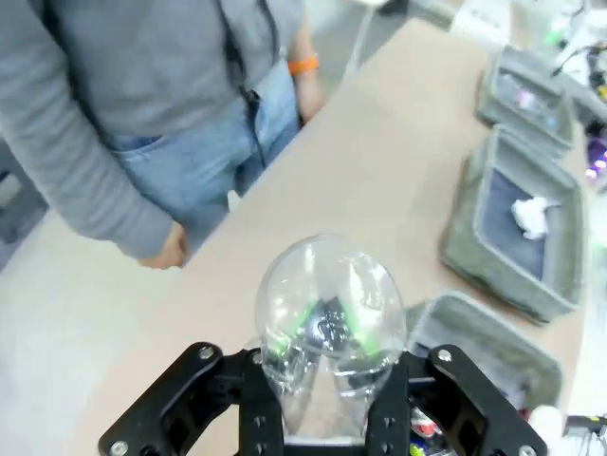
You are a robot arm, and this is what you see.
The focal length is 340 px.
* **depth reading for pixel (48, 149) (millimeters):** 253
* **more distant of pixel (17, 191) / pixel (515, 412):** pixel (17, 191)
* **farther object (pixel (65, 274) | pixel (444, 230)):** pixel (65, 274)
* **camera proximity pixel (184, 42) vs pixel (377, 159):** pixel (184, 42)
